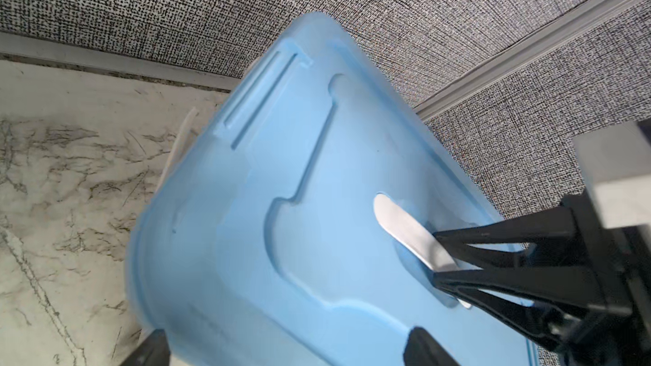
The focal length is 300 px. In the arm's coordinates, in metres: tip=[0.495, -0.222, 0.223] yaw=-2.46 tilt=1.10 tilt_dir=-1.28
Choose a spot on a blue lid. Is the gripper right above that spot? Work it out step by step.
Blue lid: pixel (287, 296)
Going straight down, the gripper lands at: (243, 350)
Gap right in the image ≈ 0.022 m
Gap up in the image ≈ 0.019 m
Image right, in the arm's axes = (cos(yaw), sin(yaw)) = (cos(-2.46), sin(-2.46)) = (-0.777, -0.630)
Image up, in the arm's axes = (-sin(yaw), cos(yaw)) = (0.630, -0.777)
Move = gap right × image right + gap up × image up = 0.022 × (-0.777, -0.630) + 0.019 × (0.630, -0.777) = (-0.005, -0.029) m
Goal = tip + move = (0.495, -0.222) + (-0.005, -0.029) = (0.490, -0.251) m
Length of the move = √((-0.005)² + (-0.029)²) = 0.029 m
Lined up (within 0.02 m)? 0.029 ≥ 0.02, so no
